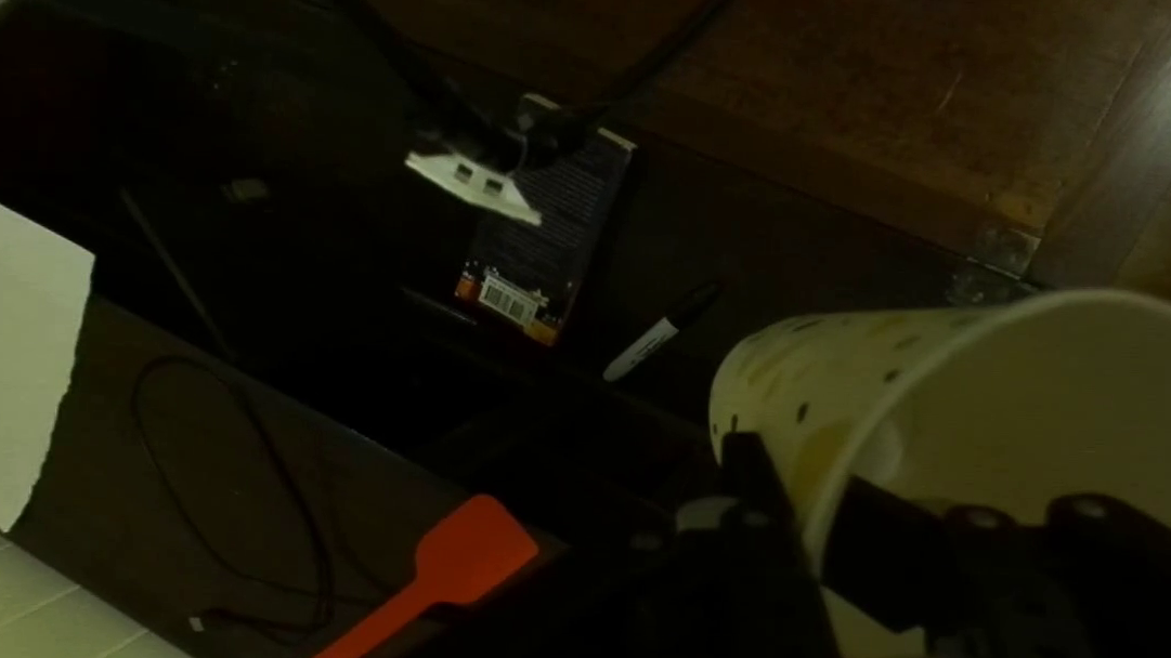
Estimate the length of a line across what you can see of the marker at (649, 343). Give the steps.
Physical size ~ 13.8 cm
Edge pixels: (608, 381), (718, 282)
Apparent size = sqrt((718 - 608)**2 + (381 - 282)**2) = 148 px
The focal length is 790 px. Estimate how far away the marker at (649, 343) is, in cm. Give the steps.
Depth = focal length * physical size / apparent size = 790 * 13.8 / 148 = 73.7 cm
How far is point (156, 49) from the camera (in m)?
0.826
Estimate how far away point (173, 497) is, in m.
0.618
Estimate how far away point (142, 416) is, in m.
0.605
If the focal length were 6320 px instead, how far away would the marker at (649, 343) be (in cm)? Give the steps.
Depth = focal length * physical size / apparent size = 6320 * 13.8 / 148 = 589.3 cm
